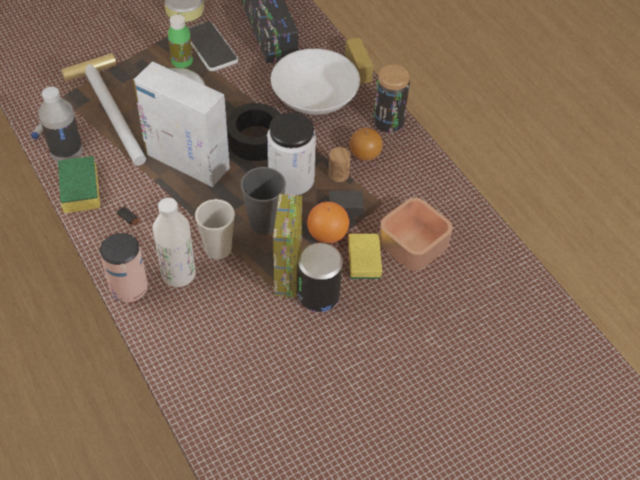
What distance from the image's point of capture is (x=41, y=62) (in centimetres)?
202.4

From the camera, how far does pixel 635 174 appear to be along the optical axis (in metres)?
2.86

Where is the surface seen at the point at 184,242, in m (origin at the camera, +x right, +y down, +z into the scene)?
(-0.227, 0.004, 1.600)

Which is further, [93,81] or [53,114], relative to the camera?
[93,81]

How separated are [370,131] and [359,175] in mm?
88

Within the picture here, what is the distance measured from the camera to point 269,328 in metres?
1.64

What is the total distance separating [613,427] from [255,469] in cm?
58.2

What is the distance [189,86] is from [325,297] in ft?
1.49

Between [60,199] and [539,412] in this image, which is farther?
[60,199]

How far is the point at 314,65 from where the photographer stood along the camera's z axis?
6.589 ft

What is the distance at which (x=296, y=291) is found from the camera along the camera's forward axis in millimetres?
1669

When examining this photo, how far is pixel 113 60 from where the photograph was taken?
6.569ft

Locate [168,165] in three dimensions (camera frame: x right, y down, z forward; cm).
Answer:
(-29.5, -14.5, 185.8)

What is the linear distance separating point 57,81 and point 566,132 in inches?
64.06

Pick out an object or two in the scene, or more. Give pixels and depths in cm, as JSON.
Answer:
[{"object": "can", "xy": [124, 267], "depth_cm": 157.9}]

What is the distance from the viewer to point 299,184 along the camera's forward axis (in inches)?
70.54

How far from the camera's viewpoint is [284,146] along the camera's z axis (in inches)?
67.38

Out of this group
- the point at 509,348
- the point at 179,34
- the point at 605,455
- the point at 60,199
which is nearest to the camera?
the point at 605,455
